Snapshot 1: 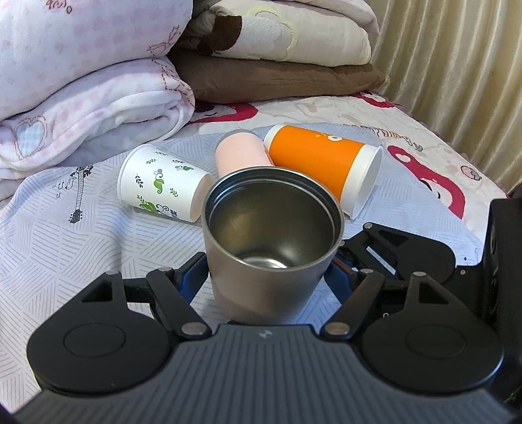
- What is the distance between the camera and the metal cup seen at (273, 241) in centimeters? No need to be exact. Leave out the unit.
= 16
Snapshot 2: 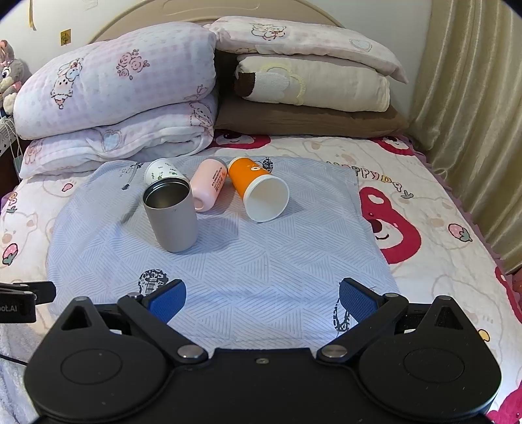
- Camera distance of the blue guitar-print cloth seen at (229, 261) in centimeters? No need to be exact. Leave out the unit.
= 38
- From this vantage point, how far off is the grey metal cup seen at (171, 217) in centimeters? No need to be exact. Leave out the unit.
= 32
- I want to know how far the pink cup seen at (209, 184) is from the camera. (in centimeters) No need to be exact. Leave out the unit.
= 43
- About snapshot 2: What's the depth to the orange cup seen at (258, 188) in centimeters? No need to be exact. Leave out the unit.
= 39
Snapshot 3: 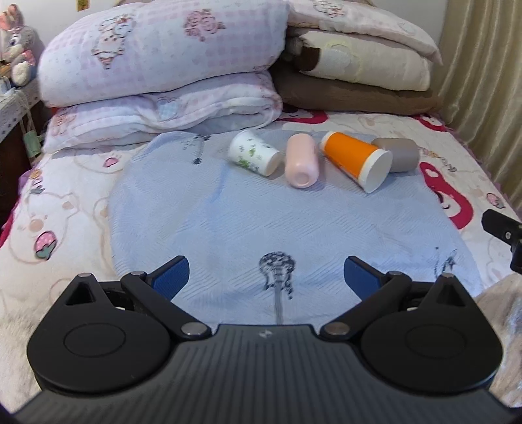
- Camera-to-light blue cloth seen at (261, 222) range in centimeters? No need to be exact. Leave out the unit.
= 38
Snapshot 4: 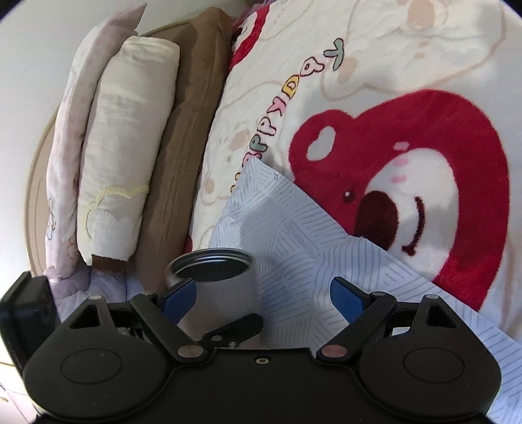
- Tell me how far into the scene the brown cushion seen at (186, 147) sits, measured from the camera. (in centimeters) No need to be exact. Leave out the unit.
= 43
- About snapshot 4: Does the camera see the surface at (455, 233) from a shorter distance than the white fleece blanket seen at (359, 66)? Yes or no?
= yes
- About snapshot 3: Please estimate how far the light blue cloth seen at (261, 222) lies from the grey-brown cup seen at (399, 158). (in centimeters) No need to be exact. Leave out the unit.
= 31
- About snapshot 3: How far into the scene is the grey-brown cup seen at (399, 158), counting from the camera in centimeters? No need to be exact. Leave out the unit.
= 44
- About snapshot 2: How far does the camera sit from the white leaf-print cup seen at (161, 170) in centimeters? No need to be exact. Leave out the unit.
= 45
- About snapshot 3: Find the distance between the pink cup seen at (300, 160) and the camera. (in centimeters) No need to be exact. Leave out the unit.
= 41
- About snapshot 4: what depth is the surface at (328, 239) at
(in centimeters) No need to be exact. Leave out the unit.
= 20
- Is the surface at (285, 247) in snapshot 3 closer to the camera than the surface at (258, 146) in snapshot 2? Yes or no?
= yes
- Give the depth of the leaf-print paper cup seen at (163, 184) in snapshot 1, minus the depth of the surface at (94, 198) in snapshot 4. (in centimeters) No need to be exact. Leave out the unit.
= -17
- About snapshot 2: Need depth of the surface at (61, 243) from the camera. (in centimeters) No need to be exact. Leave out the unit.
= 37
